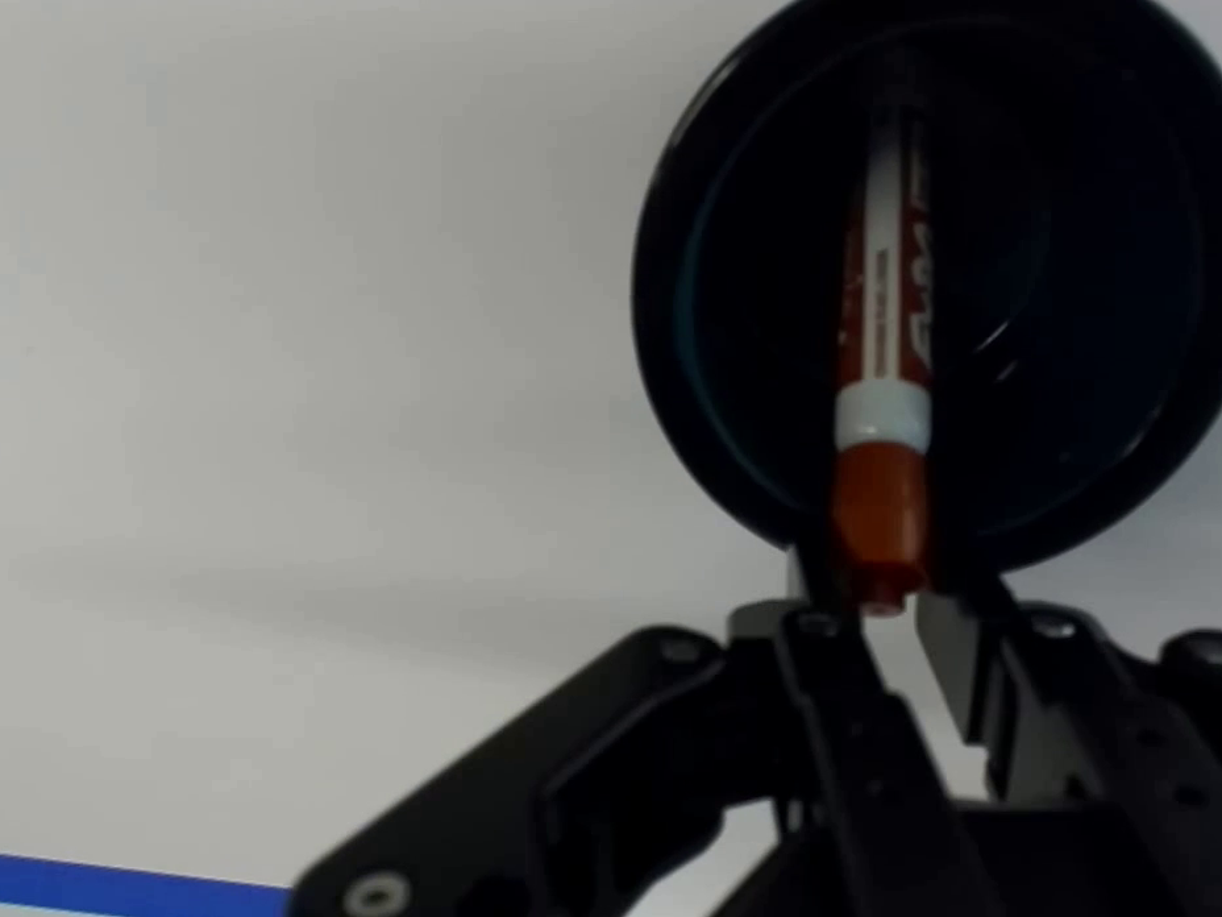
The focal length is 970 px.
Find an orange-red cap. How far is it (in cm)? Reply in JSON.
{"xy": [878, 469], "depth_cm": 16.3}
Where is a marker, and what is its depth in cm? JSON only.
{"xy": [884, 416], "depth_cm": 16.6}
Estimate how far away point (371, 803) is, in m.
0.33
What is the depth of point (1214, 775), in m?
0.09
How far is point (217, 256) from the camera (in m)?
0.25
